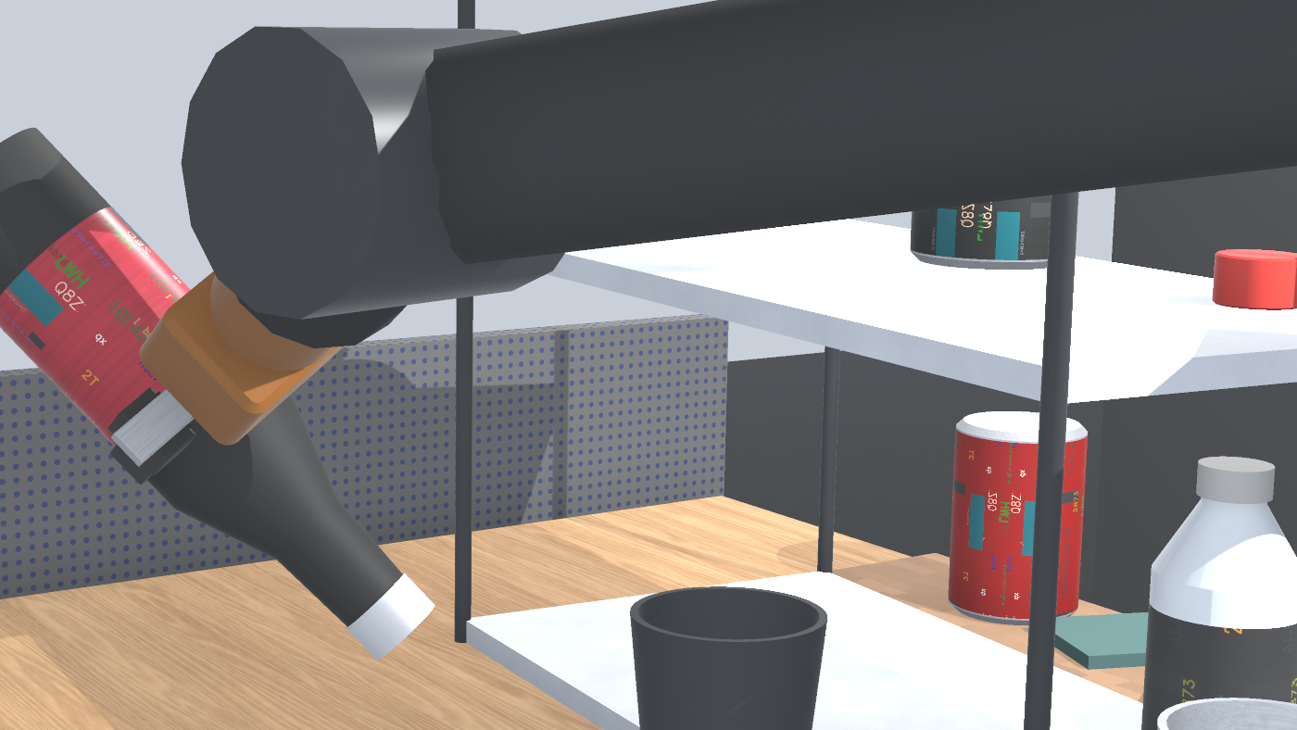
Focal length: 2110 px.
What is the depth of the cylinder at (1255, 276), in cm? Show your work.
Actual size ≈ 2.4 cm
Opposite edges: (1254, 308), (1257, 250)
Size in the image = √((1257 − 1254)² + (308 − 250)²) = 58 px
Distance = focal length × actual size / size in the image = 2110 × 2.4 / 58 = 87.3 cm
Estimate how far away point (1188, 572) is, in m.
0.842
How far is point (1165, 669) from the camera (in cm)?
85.1
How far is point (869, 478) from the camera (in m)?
4.970
